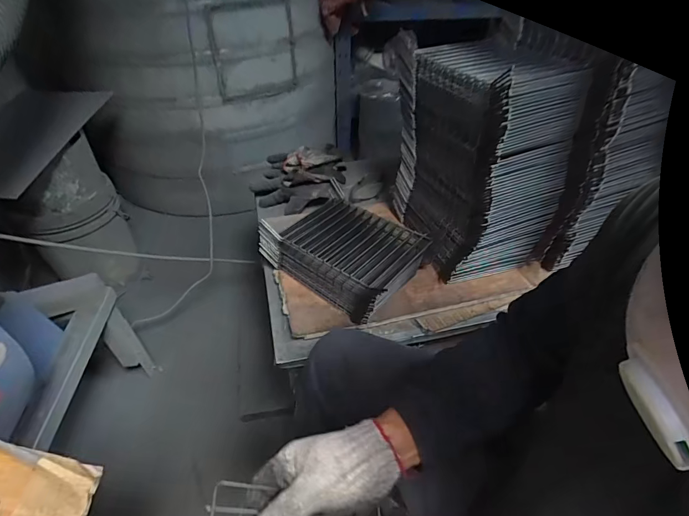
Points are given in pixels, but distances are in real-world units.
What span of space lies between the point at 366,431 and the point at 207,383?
1038 mm

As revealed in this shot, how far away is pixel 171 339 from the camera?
4.264 ft

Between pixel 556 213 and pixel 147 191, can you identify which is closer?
pixel 556 213

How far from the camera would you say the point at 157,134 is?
153.5 centimetres

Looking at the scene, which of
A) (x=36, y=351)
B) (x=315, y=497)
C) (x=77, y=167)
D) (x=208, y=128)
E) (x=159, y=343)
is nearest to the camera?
(x=315, y=497)

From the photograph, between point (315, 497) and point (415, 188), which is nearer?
point (315, 497)

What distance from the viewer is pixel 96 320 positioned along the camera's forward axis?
0.946m

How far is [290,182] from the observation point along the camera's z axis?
0.985m

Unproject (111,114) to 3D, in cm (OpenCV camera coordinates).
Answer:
(-87.8, -53.9, 145.4)

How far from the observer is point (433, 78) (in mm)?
730

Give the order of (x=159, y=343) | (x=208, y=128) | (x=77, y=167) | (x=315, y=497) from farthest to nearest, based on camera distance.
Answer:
(x=208, y=128)
(x=159, y=343)
(x=77, y=167)
(x=315, y=497)

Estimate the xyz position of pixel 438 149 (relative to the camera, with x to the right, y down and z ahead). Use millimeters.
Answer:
(180, -209, 743)

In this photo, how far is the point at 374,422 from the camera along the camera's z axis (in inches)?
15.64

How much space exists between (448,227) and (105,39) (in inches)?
46.87

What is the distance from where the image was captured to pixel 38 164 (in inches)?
51.90

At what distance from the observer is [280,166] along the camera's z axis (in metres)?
1.030

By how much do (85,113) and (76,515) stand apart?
4.685 ft

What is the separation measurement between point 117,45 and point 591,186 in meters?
1.364

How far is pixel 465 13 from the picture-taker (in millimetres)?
2399

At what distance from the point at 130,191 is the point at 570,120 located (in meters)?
1.749

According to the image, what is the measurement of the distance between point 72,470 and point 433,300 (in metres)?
0.620

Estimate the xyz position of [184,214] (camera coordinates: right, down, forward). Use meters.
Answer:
(-0.749, -0.203, 1.807)

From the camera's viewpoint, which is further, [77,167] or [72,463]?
[77,167]
